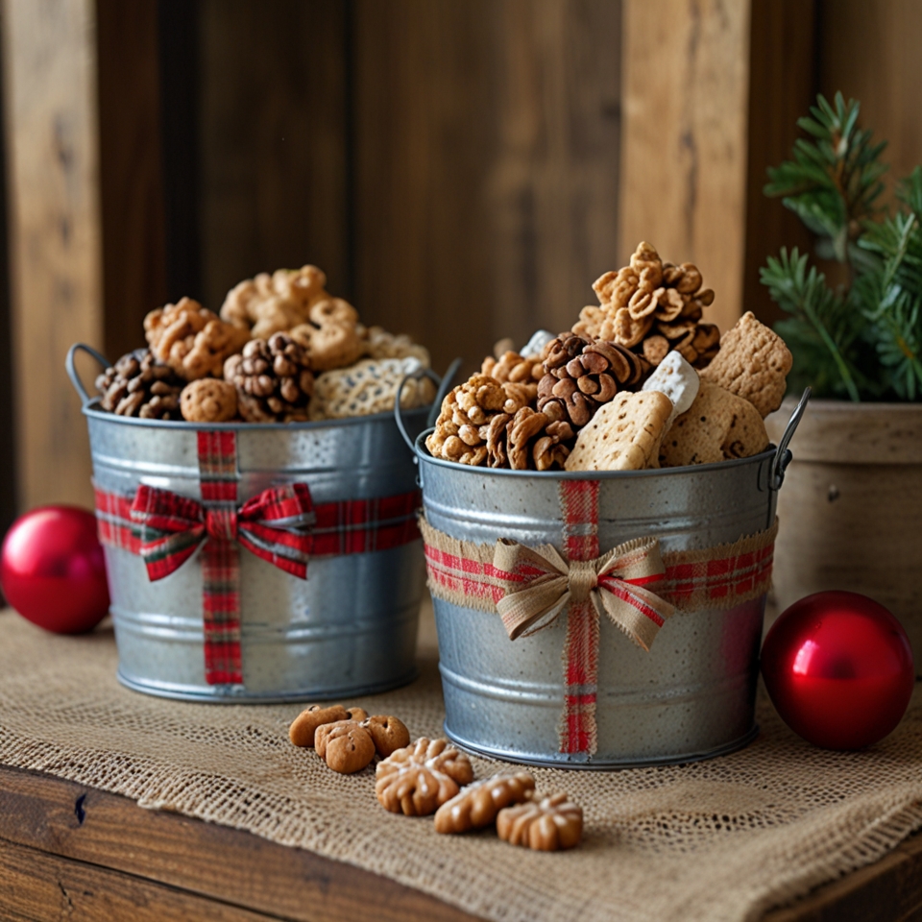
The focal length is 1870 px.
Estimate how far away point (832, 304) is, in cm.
101.5
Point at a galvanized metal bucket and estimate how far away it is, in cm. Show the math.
Location: (630, 679)
Edges: (443, 676), (771, 523)
Apparent size = sqrt((771 - 443)^2 + (676 - 523)^2) = 362 px
True size: about 16.2 cm
Depth = focal length * true size / apparent size = 1870 * 16.2 / 362 = 83.7 cm
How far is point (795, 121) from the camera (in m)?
1.121
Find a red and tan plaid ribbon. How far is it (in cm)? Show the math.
Location: (593, 590)
Edges: (434, 593), (768, 584)
Apparent size = sqrt((768 - 434)^2 + (593 - 584)^2) = 334 px
True size: about 14.6 cm
Depth = focal length * true size / apparent size = 1870 * 14.6 / 334 = 81.7 cm
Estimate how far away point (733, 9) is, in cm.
106.9
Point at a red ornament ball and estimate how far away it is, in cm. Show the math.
Location: (838, 668)
Edges: (802, 599), (875, 741)
Apparent size = sqrt((875 - 802)^2 + (741 - 599)^2) = 160 px
True size: about 7.3 cm
Depth = focal length * true size / apparent size = 1870 * 7.3 / 160 = 85.3 cm
